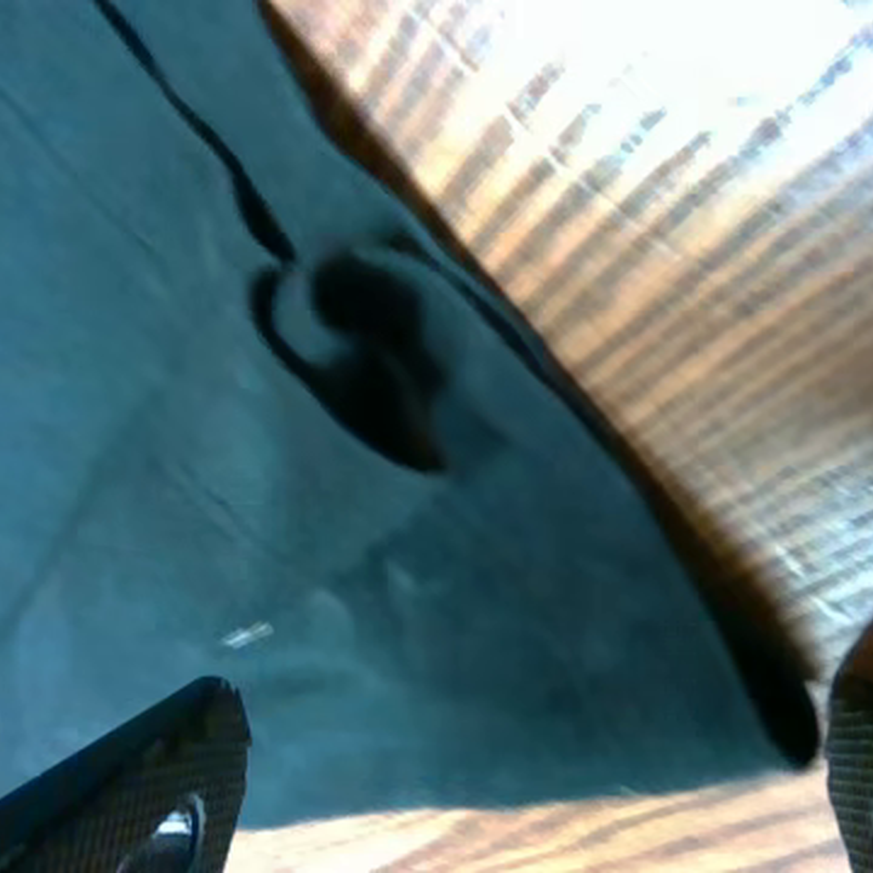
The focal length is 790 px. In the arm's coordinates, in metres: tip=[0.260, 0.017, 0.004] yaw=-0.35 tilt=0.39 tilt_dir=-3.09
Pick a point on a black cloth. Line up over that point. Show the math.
Black cloth: pixel (180, 447)
Going straight down, the gripper lands at: (572, 640)
Gap right in the picture ≈ -0.062 m
Gap up in the picture ≈ 0.015 m
Picture right, in the arm's axes = (cos(yaw), sin(yaw)) = (cos(-0.35), sin(-0.35)) = (0.939, -0.343)
Picture up, in the arm's axes = (-sin(yaw), cos(yaw)) = (0.343, 0.939)
Move = gap right * picture right + gap up * picture up = -0.062 * (0.939, -0.343) + 0.015 * (0.343, 0.939) = (-0.053, 0.035) m
Goal = tip + move = (0.260, 0.017) + (-0.053, 0.035) = (0.207, 0.052) m
Distance to move = sqrt((-0.053)^2 + 0.035^2) = 0.064 m
Lined up to begin with (within 0.02 m)? 0.064 >= 0.02, so no
